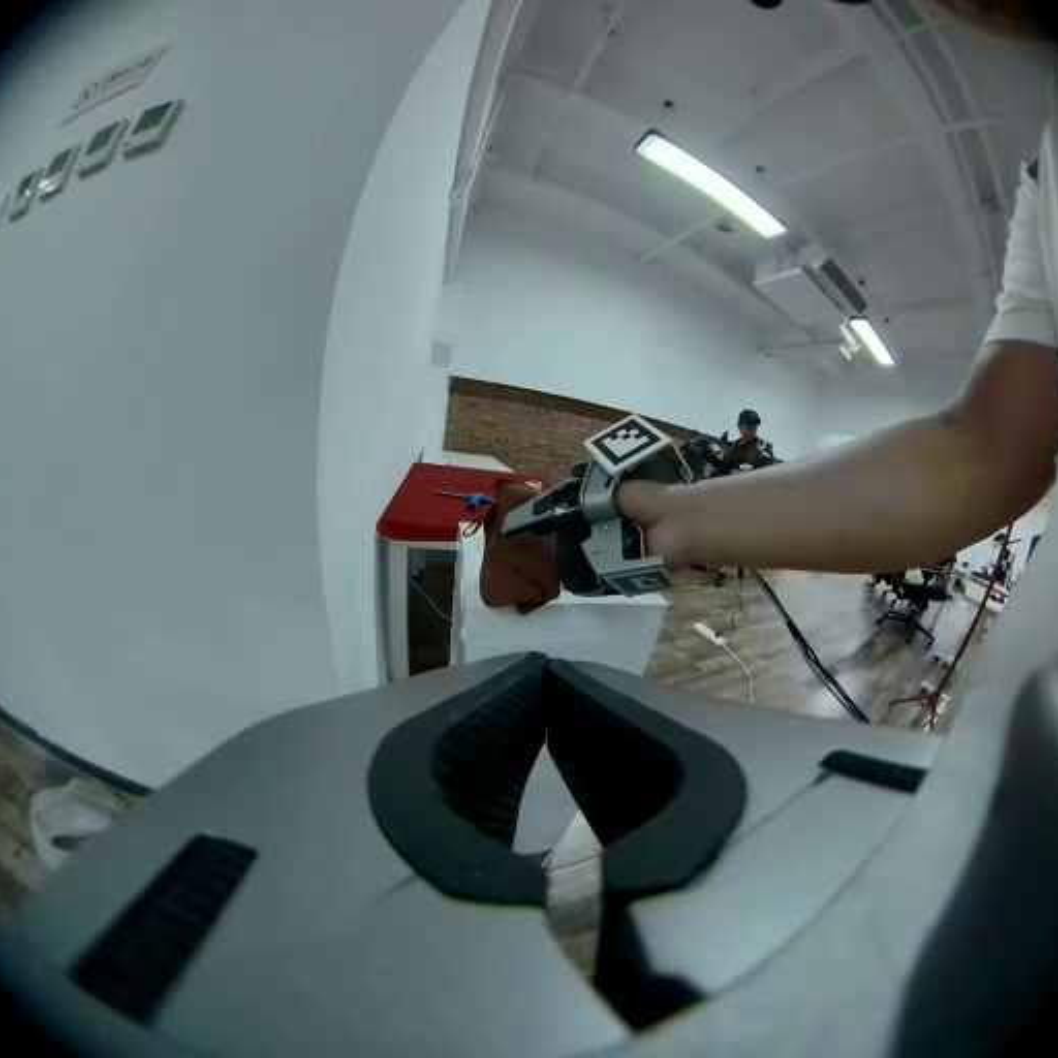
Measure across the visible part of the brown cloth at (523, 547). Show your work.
Real size ≈ 7.6 cm
Edges: (486, 547), (554, 547)
Apparent size = 554 − 486 = 68 px
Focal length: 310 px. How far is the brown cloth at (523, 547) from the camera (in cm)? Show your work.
Depth = focal length × real size / apparent size = 310 × 7.6 / 68 = 34.6 cm
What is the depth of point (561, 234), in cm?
226.1
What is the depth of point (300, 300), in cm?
24.8
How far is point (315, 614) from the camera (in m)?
0.361
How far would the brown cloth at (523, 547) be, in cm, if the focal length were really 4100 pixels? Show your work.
Depth = focal length × real size / apparent size = 4100 × 7.6 / 68 = 458.2 cm
